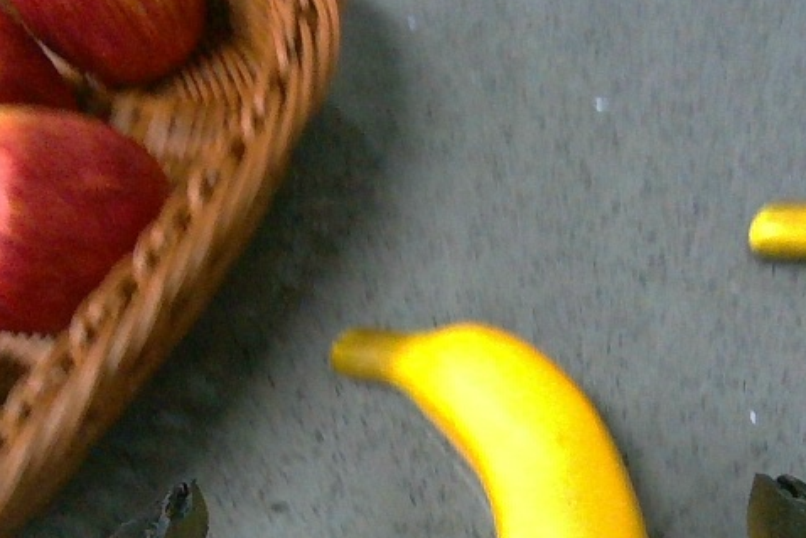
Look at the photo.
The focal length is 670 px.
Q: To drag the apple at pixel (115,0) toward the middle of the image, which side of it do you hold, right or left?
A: right
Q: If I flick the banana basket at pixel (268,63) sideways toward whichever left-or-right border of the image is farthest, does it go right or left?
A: right
